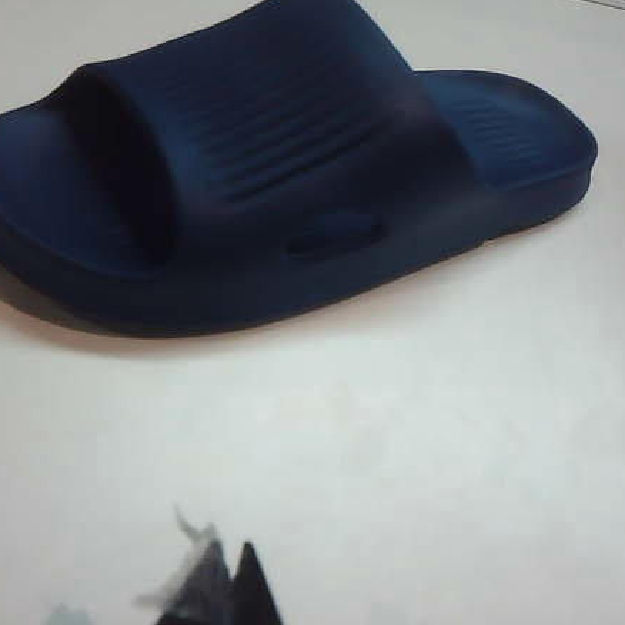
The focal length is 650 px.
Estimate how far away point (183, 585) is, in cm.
16.6
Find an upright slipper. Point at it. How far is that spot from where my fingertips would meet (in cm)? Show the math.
Where the fingertips would meet: at (228, 566), depth ≈ 9.5 cm
Upright slipper: at (267, 163), depth ≈ 20.2 cm
Forward = object depth - fingertip depth = 20.2 - 9.5 = 10.7 cm
Right of the fingertips ≈ 0.2 cm
Down from the fingertips ≈ -8.3 cm
Straight-line distance = √(forward² + right² + down²) = √(10.7² + 0.2² + (-8.3)²) = 13.5 cm
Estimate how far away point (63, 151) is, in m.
0.227
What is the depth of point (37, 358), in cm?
20.1
